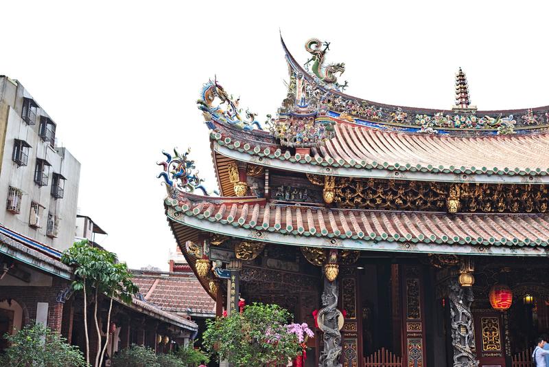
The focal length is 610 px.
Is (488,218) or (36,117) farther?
(36,117)

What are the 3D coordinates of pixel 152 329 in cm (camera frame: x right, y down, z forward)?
(-491, 584, 2455)

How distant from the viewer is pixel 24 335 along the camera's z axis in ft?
37.3

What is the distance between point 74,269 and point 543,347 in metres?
9.53

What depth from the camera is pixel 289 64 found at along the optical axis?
16.7 m

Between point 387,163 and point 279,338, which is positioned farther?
point 387,163

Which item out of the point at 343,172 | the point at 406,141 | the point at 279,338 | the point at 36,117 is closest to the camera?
the point at 279,338

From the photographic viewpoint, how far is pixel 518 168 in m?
12.9

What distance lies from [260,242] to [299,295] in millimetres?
2589

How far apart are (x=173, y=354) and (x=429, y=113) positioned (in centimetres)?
1447

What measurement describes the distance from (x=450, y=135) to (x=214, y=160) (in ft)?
25.4

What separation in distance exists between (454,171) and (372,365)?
436cm

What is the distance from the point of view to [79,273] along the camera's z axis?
1241 cm

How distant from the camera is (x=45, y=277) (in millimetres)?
12719

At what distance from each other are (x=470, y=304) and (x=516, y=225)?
2.00m

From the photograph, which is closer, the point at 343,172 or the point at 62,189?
the point at 343,172

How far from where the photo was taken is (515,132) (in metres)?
17.8

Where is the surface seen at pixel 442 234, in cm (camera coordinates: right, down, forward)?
(329, 99, 1202)

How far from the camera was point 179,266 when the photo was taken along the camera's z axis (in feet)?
119

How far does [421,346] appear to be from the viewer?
511 inches

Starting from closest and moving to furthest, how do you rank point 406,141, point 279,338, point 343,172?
point 279,338, point 343,172, point 406,141

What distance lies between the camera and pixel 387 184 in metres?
13.3

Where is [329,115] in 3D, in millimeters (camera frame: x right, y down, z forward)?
(1526, -1891, 17141)
